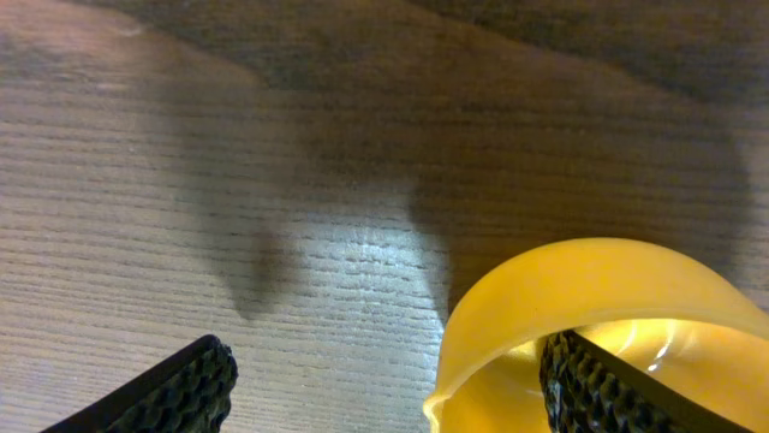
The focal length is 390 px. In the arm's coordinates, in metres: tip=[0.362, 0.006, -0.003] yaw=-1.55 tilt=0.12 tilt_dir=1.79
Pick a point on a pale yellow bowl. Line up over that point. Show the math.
Pale yellow bowl: at (615, 288)
Going straight down, the gripper lands at: (388, 332)
Error right in the image ≈ 0.044 m
Error up in the image ≈ 0.031 m
Image right, in the arm's axes = (cos(yaw), sin(yaw)) = (cos(-1.55), sin(-1.55)) = (0.021, -1.000)
Image up, in the arm's axes = (-sin(yaw), cos(yaw)) = (1.000, 0.021)
Move = error right · image right + error up · image up = 0.044 · (0.021, -1.000) + 0.031 · (1.000, 0.021) = (0.032, -0.043) m
New position = tip + move = (0.362, 0.006) + (0.032, -0.043) = (0.394, -0.037) m
Length of the move = √(0.032² + (-0.043)²) = 0.054 m
Lined up to begin with (within 0.02 m)? 0.054 ≥ 0.02, so no
